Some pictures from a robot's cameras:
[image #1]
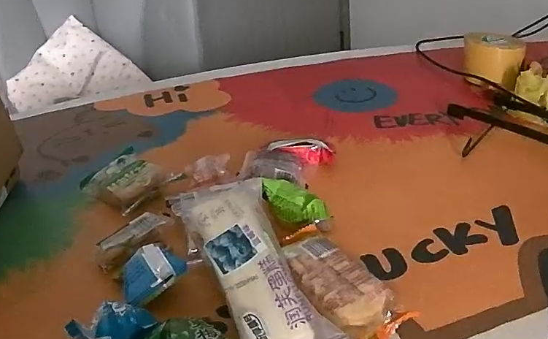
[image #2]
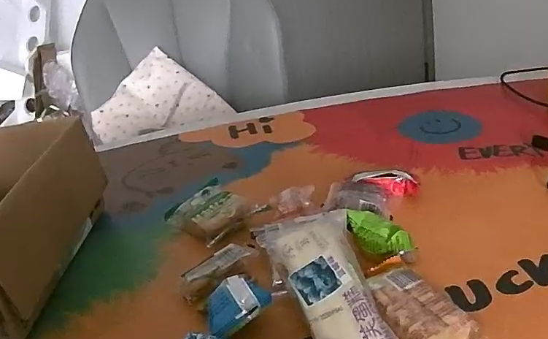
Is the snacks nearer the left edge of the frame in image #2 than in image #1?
no
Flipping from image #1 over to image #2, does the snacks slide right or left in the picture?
right
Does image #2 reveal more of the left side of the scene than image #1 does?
yes
